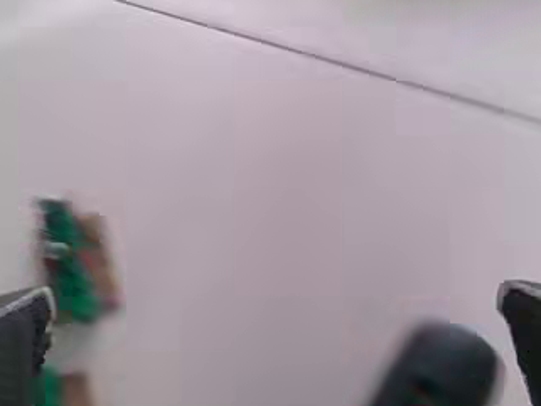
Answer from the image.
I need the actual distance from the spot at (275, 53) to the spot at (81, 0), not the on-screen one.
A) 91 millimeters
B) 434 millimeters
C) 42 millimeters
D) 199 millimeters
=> A
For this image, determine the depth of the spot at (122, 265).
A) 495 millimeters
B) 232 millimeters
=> B
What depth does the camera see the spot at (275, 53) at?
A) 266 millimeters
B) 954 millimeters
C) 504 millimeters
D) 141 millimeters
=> A
